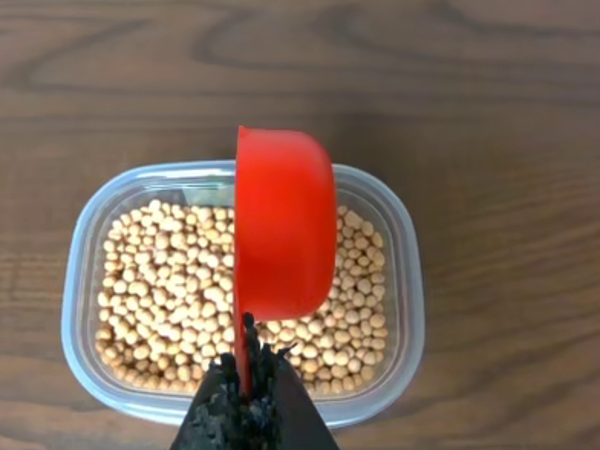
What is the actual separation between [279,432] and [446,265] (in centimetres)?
25.0

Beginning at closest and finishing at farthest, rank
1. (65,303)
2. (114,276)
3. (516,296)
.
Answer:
(65,303)
(114,276)
(516,296)

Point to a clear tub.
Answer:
(401, 253)

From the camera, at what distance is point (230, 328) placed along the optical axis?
0.737 ft

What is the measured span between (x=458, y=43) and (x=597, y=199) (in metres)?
0.132

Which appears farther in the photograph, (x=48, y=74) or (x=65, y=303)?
(x=48, y=74)

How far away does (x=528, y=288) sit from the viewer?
300 millimetres

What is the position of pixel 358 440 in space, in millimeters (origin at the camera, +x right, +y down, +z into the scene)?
(30, 114, 269)

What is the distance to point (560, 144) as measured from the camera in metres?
0.330

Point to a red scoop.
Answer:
(283,238)

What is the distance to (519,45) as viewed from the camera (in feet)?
1.158

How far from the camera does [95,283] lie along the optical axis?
0.740 feet

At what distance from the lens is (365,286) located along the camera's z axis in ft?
0.797

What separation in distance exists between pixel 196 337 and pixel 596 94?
296mm

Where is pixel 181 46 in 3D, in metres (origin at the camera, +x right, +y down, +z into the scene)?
(-0.084, -0.126, 0.344)

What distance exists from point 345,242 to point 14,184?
219 millimetres

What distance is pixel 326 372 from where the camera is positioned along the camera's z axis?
22.8cm

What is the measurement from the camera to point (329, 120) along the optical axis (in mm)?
330

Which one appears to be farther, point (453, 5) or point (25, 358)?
point (453, 5)
